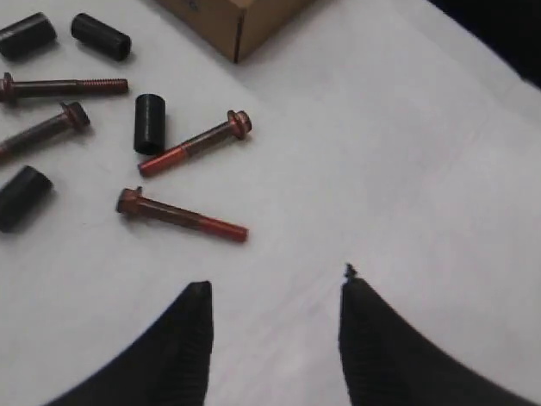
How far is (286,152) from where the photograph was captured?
291 millimetres

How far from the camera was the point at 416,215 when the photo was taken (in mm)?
288

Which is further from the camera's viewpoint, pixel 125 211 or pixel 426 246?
pixel 426 246

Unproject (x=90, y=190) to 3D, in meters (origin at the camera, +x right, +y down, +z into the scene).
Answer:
(-0.109, -0.008, 0.260)

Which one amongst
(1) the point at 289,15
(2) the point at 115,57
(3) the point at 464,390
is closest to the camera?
(3) the point at 464,390

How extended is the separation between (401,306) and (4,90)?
0.27m

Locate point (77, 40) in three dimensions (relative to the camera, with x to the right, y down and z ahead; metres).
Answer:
(-0.137, -0.116, 0.300)

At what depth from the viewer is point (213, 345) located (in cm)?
9.2

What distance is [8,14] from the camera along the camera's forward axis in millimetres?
300

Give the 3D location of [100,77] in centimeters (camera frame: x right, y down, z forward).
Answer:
(-11.7, -8.6, 29.1)

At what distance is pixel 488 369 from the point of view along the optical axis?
0.26 m

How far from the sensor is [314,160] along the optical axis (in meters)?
0.29

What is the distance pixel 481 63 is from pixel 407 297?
0.693ft

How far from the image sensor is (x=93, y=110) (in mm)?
281

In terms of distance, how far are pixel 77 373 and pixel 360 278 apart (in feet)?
0.53

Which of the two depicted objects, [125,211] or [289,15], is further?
[289,15]

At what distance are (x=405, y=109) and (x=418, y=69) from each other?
0.04m

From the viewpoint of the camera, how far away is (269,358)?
0.24 meters

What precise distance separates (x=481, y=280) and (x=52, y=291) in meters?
0.26

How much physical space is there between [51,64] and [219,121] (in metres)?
0.12

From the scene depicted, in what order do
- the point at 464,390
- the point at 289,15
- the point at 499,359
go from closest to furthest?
the point at 464,390, the point at 499,359, the point at 289,15

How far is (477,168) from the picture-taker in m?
0.31

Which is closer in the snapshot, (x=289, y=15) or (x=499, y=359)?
(x=499, y=359)
